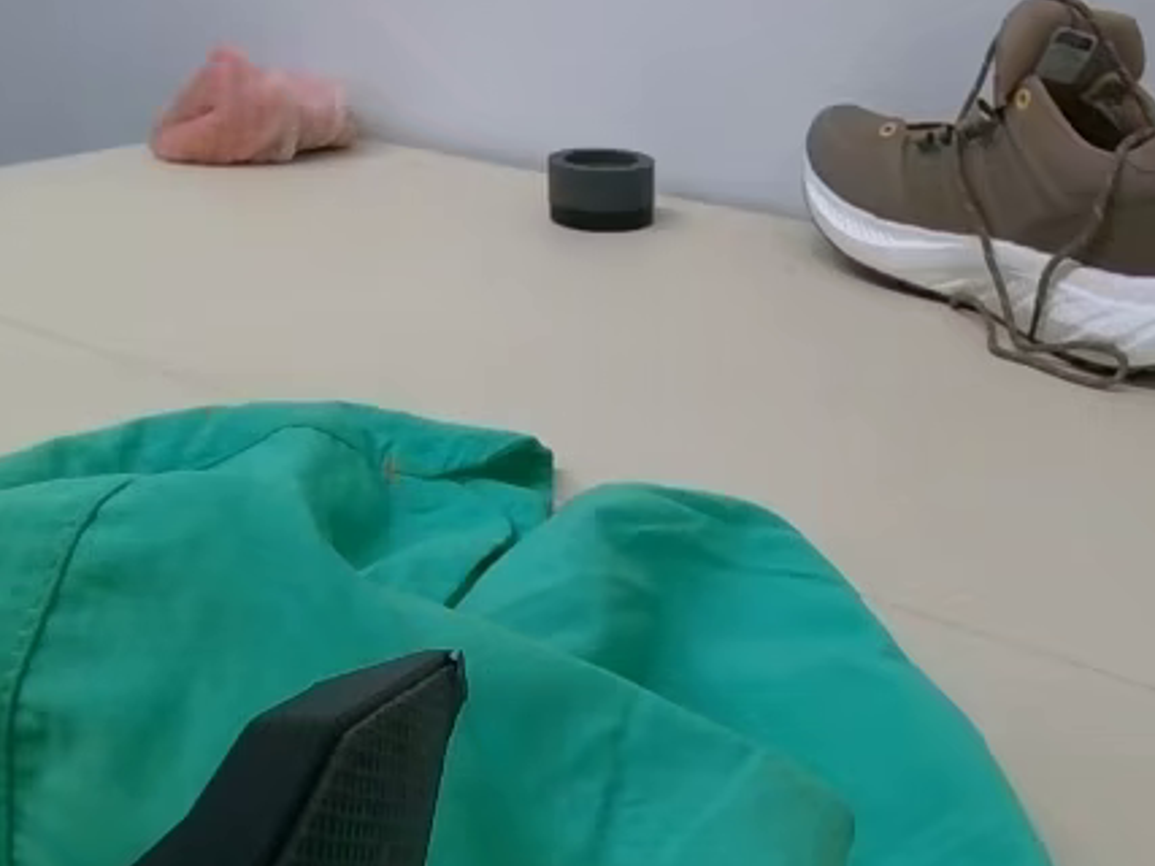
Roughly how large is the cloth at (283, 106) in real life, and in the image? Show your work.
Actual size ≈ 11.3 cm
Edges: (171, 106), (347, 106)
Size in the image = 347 − 171 = 176 px
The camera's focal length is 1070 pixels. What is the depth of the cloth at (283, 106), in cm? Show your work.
Depth = focal length × actual size / size in the image = 1070 × 11.3 / 176 = 68.7 cm
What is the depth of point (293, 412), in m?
0.303
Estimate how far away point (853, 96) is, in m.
0.595
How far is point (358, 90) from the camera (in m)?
0.745
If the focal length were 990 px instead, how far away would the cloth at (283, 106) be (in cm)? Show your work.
Depth = focal length × actual size / size in the image = 990 × 11.3 / 176 = 63.6 cm
